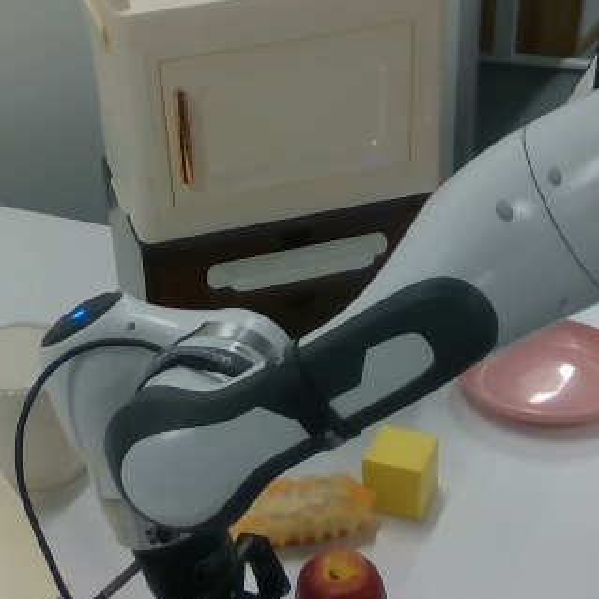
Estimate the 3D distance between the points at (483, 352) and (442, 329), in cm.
3.0
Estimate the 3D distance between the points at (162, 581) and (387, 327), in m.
0.317
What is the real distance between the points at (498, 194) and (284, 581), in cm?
42.7
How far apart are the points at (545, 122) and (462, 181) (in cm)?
5.4
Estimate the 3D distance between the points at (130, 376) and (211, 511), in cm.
13.3
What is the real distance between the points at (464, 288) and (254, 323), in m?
0.188
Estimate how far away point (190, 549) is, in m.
0.835
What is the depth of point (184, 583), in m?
0.843
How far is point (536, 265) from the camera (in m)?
0.620
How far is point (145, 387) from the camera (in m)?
0.719
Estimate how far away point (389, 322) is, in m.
0.626
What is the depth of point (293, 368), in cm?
64.7
